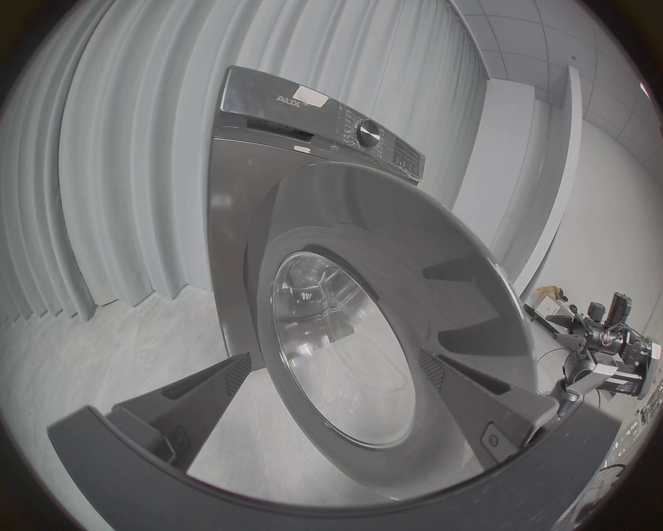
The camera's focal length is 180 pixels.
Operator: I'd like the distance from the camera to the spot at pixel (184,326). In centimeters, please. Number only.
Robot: 63.7
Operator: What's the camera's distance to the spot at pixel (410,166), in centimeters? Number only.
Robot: 46.2
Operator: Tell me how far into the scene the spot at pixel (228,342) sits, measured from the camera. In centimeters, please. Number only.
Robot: 43.3
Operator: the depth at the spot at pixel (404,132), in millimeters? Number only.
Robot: 1048
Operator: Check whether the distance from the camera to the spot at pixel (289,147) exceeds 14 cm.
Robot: yes
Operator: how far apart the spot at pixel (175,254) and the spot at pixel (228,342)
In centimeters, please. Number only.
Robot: 58.0
